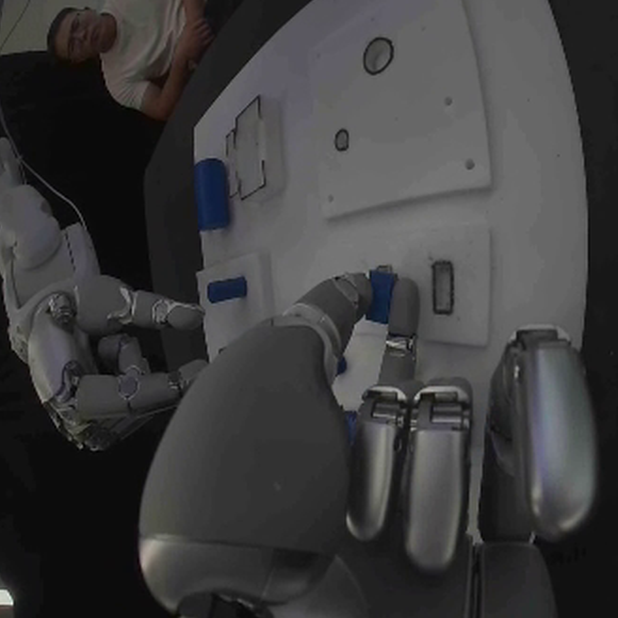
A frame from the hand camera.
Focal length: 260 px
1. What's the range from the camera to pixel (383, 132)?
A. 13.4 cm
B. 6.4 cm
C. 9.2 cm
D. 4.4 cm
A
2. How far away from the viewer does pixel (319, 170) sit?
A. 9.9 cm
B. 17.0 cm
C. 29.1 cm
B
3. Need the closer of pixel (213, 270) and pixel (279, 274) to the camera.
A. pixel (279, 274)
B. pixel (213, 270)
A
4. How far is pixel (464, 234) from me, looking through this camera?
A. 11.1 cm
B. 96.0 cm
C. 46.8 cm
D. 22.8 cm
A
5. How far does the camera sit from pixel (513, 292)?
A. 17.4 cm
B. 10.2 cm
B
6. Tell me the distance from the viewpoint to pixel (219, 134).
A. 26.8 cm
B. 116.7 cm
C. 55.9 cm
A
